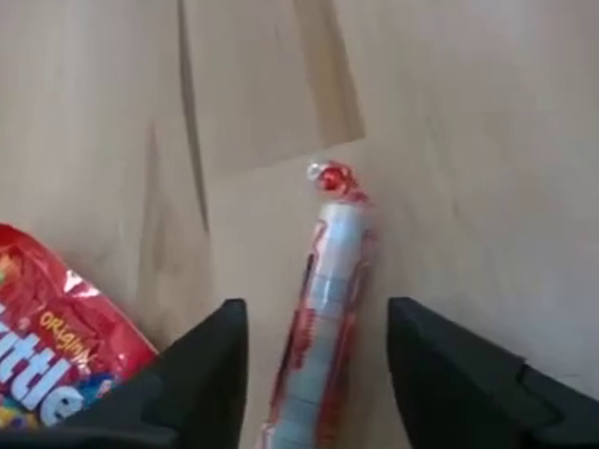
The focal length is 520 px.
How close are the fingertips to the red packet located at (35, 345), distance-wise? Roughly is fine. 7 cm
